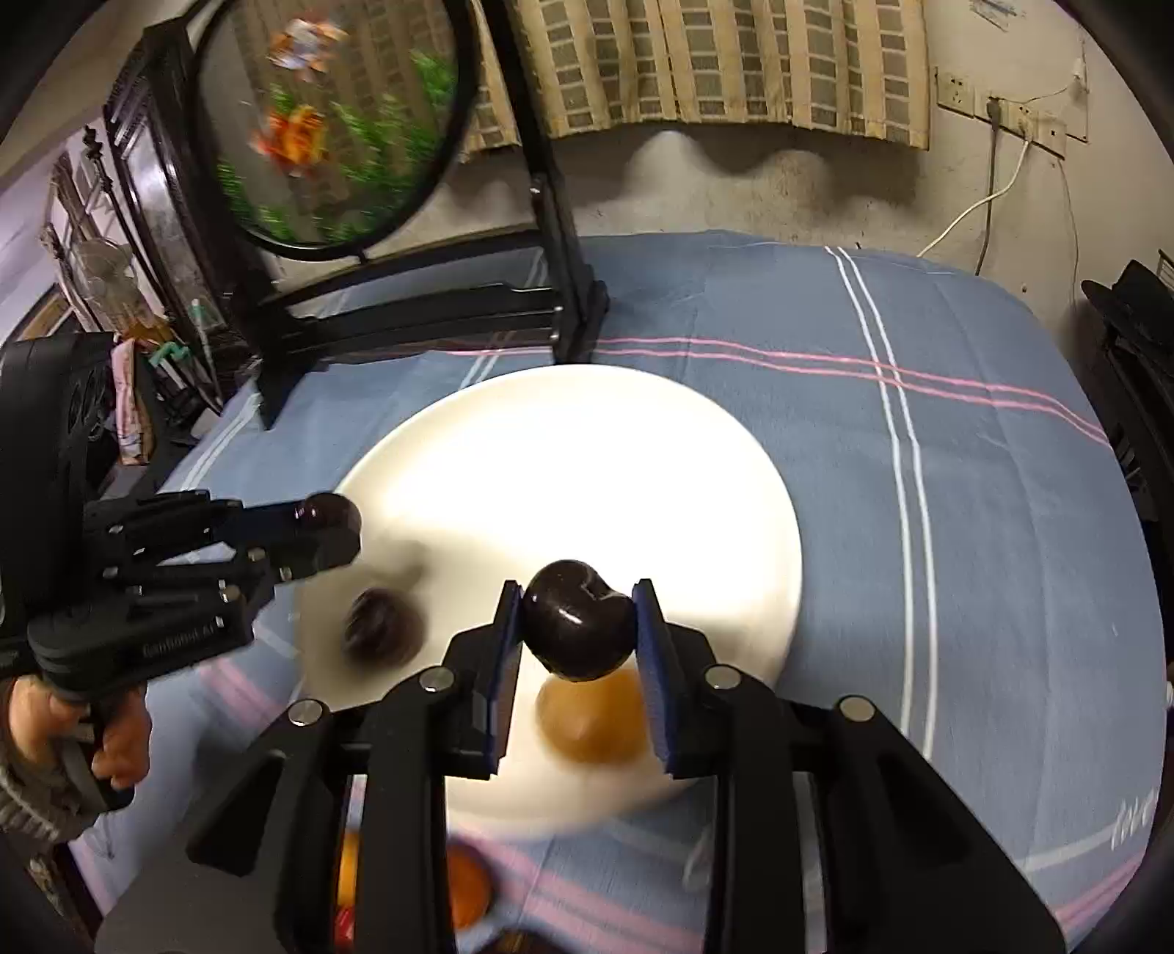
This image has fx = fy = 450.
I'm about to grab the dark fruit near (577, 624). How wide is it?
0.03 metres
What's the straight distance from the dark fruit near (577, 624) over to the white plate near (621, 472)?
0.15 metres
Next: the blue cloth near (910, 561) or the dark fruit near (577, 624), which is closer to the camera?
the dark fruit
